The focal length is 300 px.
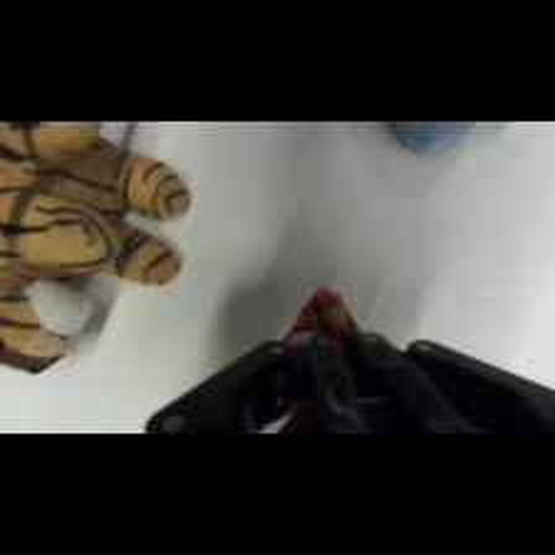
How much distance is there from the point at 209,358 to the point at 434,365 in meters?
0.141

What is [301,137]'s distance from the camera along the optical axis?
195mm

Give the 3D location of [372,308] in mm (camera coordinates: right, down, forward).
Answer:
(67, 19, 212)

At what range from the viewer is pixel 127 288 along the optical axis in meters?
0.190

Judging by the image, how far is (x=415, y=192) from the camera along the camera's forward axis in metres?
0.208

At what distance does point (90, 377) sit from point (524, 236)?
319 millimetres

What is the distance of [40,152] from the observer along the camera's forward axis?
11.4cm

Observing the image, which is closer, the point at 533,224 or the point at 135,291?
the point at 135,291

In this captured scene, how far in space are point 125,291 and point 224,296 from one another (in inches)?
2.44

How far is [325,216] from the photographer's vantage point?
201mm

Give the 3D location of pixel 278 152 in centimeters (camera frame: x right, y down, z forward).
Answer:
(0.0, -8.4, 19.4)

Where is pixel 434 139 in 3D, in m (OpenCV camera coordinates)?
(0.098, -0.089, 0.188)

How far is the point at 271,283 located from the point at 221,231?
0.047 m

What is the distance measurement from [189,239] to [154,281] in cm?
3.6

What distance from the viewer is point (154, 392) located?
0.199 meters

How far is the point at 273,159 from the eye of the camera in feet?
0.636

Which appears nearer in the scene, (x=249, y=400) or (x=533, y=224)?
(x=249, y=400)

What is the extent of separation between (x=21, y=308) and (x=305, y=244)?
0.510 feet

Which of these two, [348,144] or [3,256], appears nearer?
[3,256]

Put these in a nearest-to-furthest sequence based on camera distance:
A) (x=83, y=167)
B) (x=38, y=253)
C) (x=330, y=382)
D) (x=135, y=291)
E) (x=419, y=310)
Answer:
(x=330, y=382)
(x=38, y=253)
(x=83, y=167)
(x=135, y=291)
(x=419, y=310)

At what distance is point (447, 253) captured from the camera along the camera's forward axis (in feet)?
0.707

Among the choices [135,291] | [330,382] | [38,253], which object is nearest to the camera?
[330,382]

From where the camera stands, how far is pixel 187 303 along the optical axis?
0.196 meters
